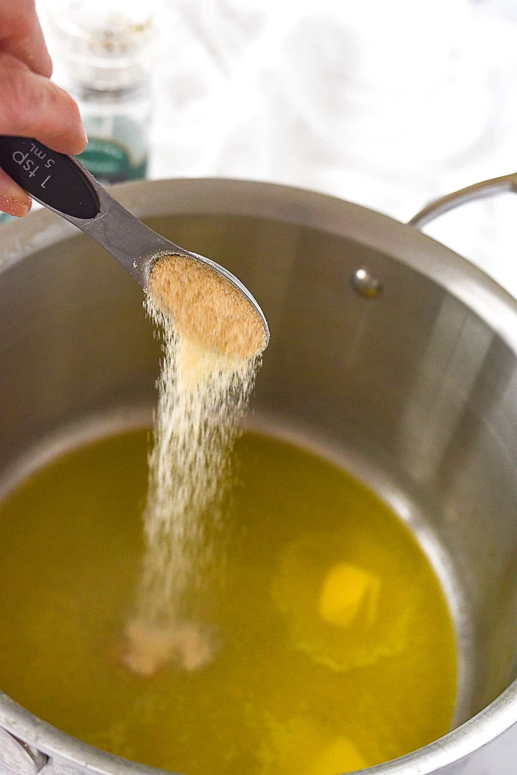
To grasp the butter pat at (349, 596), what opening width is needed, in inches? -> ~1 inch
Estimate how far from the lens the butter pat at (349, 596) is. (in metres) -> ~0.51 metres
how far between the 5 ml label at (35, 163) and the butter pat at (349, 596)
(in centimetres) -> ~21 centimetres
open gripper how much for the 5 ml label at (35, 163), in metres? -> ~0.01 metres
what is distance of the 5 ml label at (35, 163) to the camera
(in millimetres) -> ~416 millimetres
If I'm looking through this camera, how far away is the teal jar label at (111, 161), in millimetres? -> ~558 millimetres
